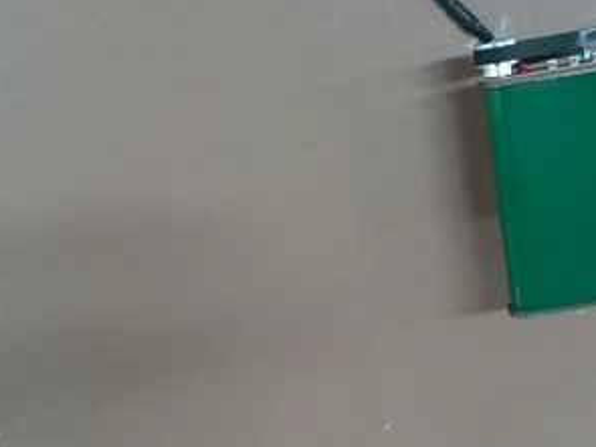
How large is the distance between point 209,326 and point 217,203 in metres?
0.10

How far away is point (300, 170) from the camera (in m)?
0.57

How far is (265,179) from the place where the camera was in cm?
57.0

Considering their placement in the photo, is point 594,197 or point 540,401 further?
point 540,401

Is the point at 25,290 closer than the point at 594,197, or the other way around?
the point at 594,197

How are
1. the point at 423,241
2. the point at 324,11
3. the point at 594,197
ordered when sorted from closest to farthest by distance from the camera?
the point at 594,197, the point at 324,11, the point at 423,241

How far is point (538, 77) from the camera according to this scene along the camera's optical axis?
482mm

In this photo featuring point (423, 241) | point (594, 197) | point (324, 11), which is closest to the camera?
point (594, 197)

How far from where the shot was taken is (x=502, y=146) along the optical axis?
49.5cm

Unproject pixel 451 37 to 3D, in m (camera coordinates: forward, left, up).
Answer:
(0.544, -0.108, 0.131)

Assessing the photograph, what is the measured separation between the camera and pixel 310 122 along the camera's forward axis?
560mm

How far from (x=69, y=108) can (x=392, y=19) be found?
23.9 centimetres

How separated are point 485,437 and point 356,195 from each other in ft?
0.71

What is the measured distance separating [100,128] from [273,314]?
0.19 metres

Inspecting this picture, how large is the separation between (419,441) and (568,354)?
132 mm

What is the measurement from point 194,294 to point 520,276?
0.24 m

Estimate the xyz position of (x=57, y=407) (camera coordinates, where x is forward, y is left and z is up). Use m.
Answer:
(0.613, 0.187, -0.142)

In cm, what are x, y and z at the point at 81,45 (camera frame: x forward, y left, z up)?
(54.8, 15.4, 12.7)

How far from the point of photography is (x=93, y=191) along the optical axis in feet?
1.88

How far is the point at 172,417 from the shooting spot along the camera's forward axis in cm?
61.4

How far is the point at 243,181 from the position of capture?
0.57 m

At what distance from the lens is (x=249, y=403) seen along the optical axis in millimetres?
610
